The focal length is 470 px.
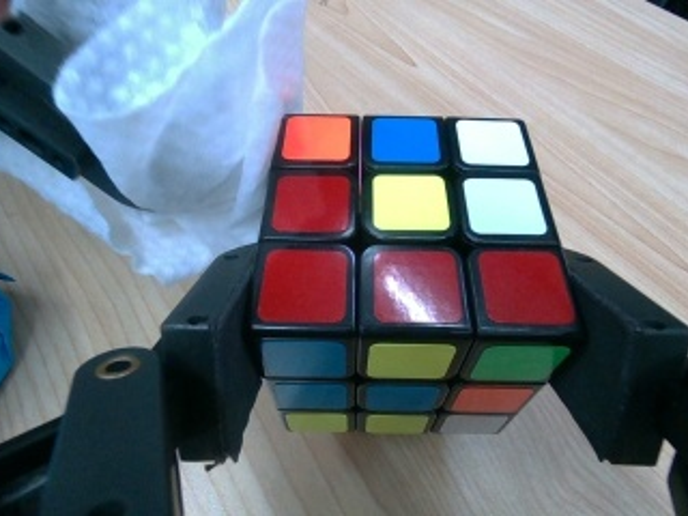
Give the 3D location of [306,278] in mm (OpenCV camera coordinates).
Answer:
(-6, 3, 72)

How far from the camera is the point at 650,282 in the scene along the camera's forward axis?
183 millimetres

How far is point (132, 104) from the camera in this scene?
79mm

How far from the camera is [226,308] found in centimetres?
6.5

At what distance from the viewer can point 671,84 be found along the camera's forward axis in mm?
266

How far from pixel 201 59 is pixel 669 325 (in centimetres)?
8.3

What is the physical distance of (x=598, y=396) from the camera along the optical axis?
6.8 cm

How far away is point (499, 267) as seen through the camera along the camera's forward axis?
0.238 feet

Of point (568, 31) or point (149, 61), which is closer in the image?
point (149, 61)

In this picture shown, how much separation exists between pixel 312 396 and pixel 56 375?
114mm

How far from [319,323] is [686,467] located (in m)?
0.052

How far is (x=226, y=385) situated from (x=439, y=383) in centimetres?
3.7

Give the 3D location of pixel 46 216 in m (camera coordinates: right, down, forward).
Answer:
(-0.125, -0.018, 0.198)

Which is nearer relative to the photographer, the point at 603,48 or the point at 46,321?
the point at 46,321

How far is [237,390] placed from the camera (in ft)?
0.230

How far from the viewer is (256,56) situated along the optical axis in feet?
0.292

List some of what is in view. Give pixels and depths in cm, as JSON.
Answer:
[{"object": "wipe", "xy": [177, 119], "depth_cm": 8.4}, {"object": "puzzle cube", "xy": [413, 259], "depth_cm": 7.4}]

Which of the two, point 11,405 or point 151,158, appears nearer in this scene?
point 151,158
